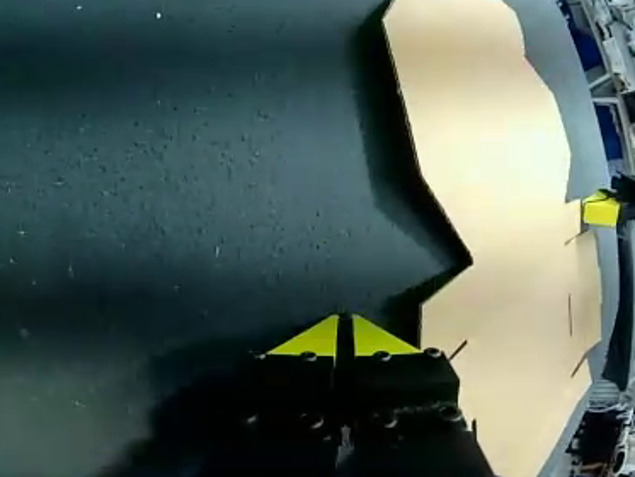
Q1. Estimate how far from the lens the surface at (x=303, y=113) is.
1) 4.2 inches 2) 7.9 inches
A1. 1) 4.2 inches

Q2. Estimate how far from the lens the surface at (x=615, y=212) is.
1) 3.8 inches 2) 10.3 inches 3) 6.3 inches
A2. 2) 10.3 inches

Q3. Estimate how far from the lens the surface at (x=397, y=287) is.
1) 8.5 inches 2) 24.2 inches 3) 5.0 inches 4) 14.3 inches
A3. 3) 5.0 inches

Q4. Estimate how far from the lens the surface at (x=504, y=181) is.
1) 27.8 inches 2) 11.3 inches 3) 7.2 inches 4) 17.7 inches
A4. 3) 7.2 inches

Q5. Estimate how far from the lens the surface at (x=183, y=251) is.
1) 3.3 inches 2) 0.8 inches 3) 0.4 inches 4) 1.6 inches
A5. 1) 3.3 inches

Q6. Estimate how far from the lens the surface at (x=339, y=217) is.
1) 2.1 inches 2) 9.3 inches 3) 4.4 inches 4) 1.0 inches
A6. 3) 4.4 inches

